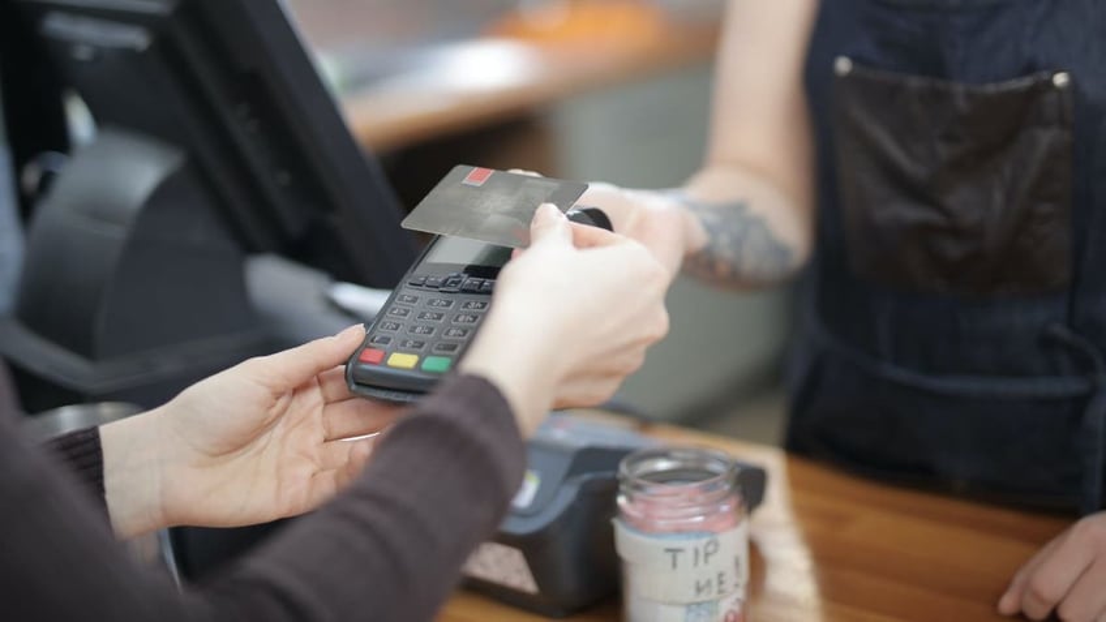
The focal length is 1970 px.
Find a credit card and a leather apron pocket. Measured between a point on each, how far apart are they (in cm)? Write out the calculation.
Credit card: pixel (489, 205), depth: about 105.7 cm
Leather apron pocket: pixel (956, 180), depth: about 139.0 cm
Difference across the image: about 32.0 cm
Depth difference = 139.0 - 105.7 = 33.3 cm
Distance = sqrt(difference across the image^2 + depth difference^2) = sqrt(32.0^2 + 33.3^2) = 46.2 cm
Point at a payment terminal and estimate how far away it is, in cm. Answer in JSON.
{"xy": [434, 317], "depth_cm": 104.3}
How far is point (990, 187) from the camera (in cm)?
137.6
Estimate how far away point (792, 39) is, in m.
1.52
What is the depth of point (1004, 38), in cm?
135.7
